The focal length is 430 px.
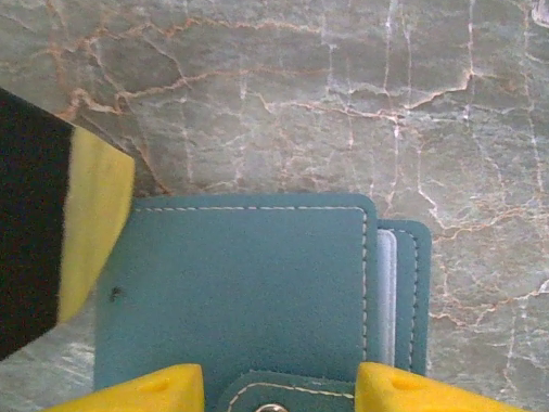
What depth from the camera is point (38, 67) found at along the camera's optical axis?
11.9cm

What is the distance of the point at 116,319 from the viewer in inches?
3.92

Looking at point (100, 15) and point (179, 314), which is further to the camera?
point (100, 15)

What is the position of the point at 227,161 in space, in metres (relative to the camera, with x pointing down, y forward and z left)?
(-0.012, 0.115, 0.013)

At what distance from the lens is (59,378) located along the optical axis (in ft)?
0.379

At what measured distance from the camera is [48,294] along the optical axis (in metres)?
0.071

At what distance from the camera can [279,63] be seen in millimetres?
115

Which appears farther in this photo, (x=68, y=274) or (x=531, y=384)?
(x=531, y=384)

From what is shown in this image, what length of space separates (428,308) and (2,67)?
0.133 metres

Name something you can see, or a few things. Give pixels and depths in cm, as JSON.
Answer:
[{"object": "teal card holder", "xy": [241, 281], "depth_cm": 9.9}]

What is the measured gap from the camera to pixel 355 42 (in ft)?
0.376

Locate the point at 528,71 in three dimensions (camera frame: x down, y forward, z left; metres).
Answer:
(-0.036, 0.112, -0.067)

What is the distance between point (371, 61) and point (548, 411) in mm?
104

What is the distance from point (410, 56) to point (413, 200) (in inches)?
1.50

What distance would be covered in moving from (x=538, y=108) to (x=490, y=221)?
0.106ft

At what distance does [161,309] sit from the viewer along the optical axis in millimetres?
99

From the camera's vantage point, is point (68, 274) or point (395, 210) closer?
point (68, 274)

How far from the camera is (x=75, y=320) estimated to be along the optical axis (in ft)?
0.379
